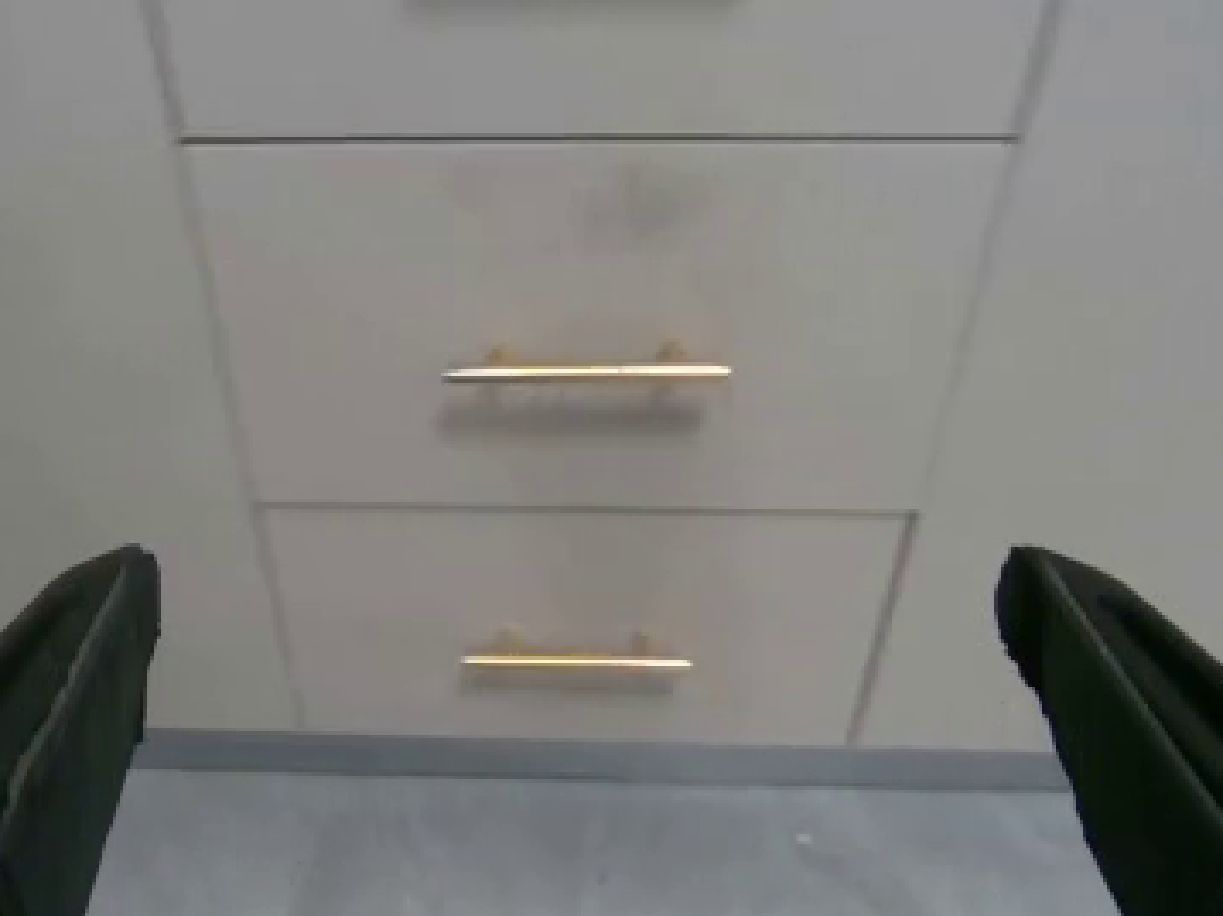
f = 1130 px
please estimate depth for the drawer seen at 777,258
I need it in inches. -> 21.4 inches.
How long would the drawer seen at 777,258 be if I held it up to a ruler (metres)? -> 0.379 metres.
